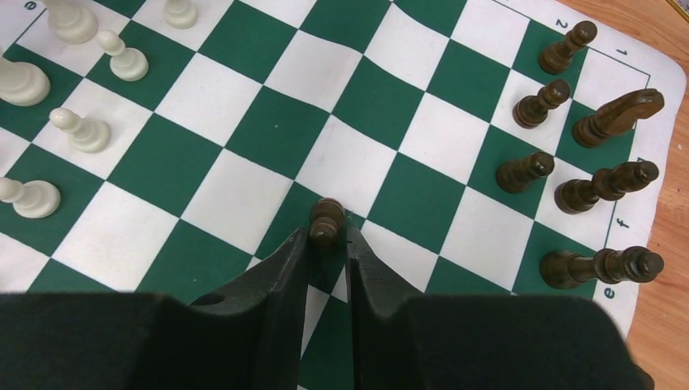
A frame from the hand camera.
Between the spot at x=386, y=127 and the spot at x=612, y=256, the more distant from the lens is the spot at x=386, y=127.
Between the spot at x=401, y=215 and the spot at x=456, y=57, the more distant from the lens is the spot at x=456, y=57.
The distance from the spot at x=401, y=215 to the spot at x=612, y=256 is 8.1 cm.
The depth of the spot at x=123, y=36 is 16.9 cm.
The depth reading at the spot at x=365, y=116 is 17.1 cm.
